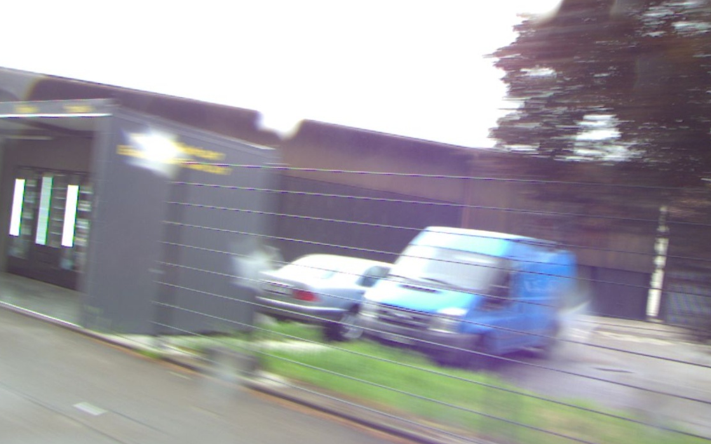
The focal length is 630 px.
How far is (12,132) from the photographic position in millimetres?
12071

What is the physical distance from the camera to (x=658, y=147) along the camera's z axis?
4360mm

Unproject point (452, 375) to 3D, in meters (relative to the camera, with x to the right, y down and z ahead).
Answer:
(1.28, 1.92, 8.00)

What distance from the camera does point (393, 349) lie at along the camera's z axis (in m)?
9.15

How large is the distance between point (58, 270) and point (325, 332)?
551 cm

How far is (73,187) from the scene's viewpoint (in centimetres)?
1108

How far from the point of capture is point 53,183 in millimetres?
13355

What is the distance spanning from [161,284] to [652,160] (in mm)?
6007

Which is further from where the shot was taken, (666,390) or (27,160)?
(27,160)

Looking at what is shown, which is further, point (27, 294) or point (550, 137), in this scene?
point (27, 294)

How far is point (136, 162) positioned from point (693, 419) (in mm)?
7904

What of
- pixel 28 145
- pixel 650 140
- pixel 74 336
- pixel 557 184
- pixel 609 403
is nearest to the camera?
pixel 650 140

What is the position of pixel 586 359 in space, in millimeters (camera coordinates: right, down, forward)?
(4879, 2792, 12581)

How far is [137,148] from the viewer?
787 centimetres

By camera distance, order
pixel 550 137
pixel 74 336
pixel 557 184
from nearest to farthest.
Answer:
pixel 550 137 < pixel 557 184 < pixel 74 336

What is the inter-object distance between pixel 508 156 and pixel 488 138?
36 cm

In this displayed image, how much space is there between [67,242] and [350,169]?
1335cm

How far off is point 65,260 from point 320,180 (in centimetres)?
1289

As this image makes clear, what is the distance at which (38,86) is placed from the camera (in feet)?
82.0

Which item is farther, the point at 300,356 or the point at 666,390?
the point at 666,390

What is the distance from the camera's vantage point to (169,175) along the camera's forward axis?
816 cm

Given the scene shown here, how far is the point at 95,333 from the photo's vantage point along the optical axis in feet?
24.3

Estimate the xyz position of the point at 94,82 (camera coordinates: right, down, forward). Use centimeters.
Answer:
(-1041, -540, 2799)
